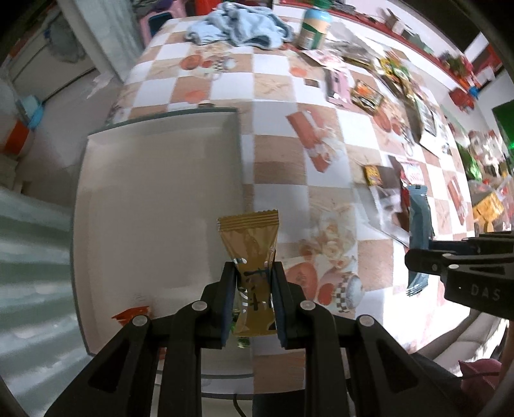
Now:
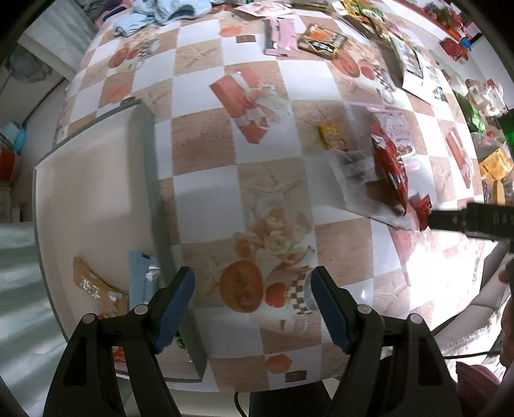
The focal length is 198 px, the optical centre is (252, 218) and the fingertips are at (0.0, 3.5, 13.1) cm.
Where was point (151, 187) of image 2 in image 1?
[241, 188]
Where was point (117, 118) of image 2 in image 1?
[209, 117]
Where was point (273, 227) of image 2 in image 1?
[329, 238]
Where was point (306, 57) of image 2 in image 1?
[356, 111]
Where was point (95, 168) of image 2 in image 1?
[180, 158]
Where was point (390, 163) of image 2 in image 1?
[410, 200]
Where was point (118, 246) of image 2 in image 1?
[187, 238]
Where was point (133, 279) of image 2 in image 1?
[205, 271]
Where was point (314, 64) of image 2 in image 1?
[362, 117]
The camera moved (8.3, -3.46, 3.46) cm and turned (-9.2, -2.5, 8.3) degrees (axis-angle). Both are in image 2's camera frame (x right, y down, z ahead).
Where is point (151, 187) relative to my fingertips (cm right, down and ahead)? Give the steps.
In image 1: (241, 188)
Lens distortion: too large to triangulate
Depth ~ 16.5 cm
Right of the camera ~ -9.4 cm
Down from the camera ~ -2.9 cm
Offset = (right, down, depth) - fingertips = (-9.4, -2.9, 16.5) - (0.0, 3.5, 13.1) = (-9.4, -6.4, 3.4) cm
Is that point where the fingertips would close? no
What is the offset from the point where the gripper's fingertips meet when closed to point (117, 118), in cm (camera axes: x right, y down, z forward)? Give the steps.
In image 1: (209, 117)
Lens distortion: too large to triangulate
Depth ~ 16.3 cm
Right of the camera ~ -15.3 cm
Down from the camera ~ -11.3 cm
Offset = (right, down, depth) - fingertips = (-15.3, -11.3, 16.3) - (0.0, 3.5, 13.1) = (-15.3, -14.8, 3.2) cm
Is that point where the fingertips would close? no
